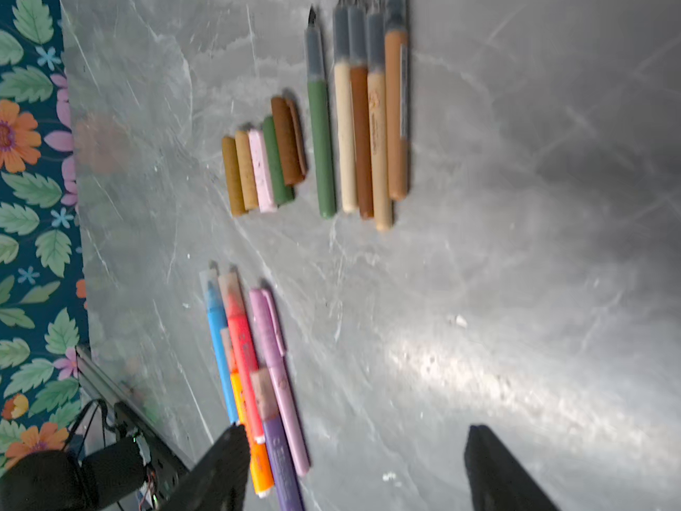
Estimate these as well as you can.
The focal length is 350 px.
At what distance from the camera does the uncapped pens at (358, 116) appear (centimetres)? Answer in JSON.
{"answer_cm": 20.0}

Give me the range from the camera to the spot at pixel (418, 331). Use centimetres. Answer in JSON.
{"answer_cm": 20.1}

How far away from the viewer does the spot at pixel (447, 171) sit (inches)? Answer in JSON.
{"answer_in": 7.0}

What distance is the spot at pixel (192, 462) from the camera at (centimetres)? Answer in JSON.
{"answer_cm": 42.0}

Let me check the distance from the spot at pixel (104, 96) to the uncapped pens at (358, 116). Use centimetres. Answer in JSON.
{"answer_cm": 43.9}

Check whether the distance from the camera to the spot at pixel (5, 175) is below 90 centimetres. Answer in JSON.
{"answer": true}

